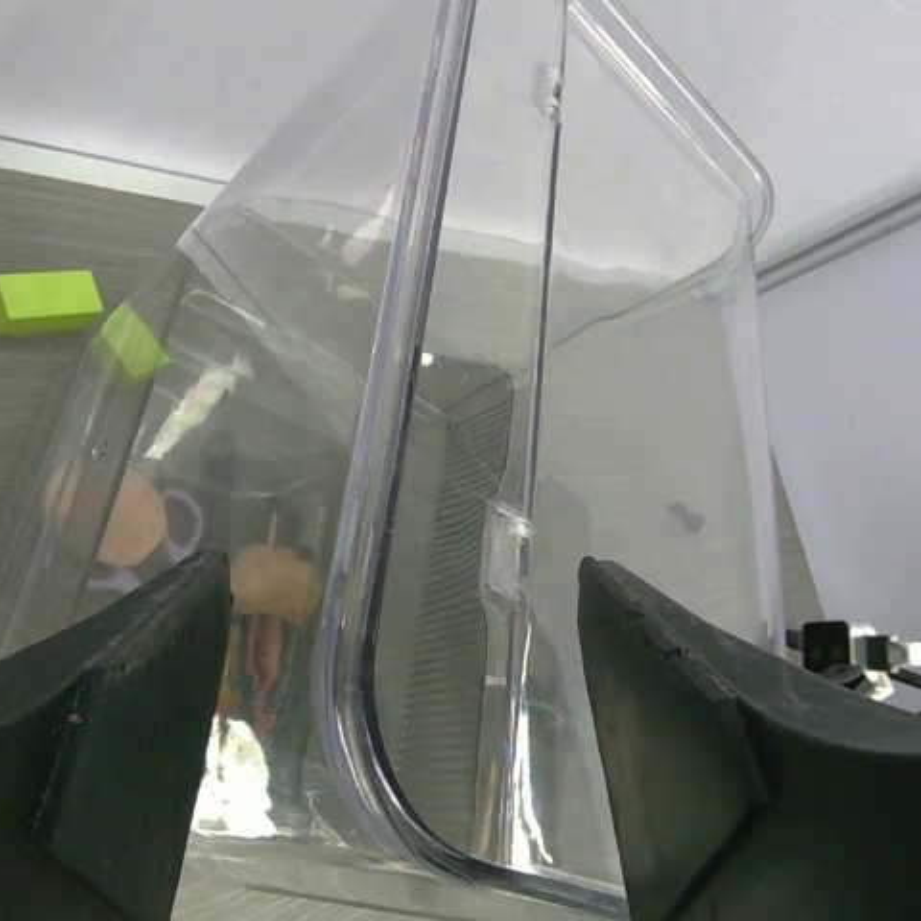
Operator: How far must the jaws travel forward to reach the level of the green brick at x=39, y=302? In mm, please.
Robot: 255 mm
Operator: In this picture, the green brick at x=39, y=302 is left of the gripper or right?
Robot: left
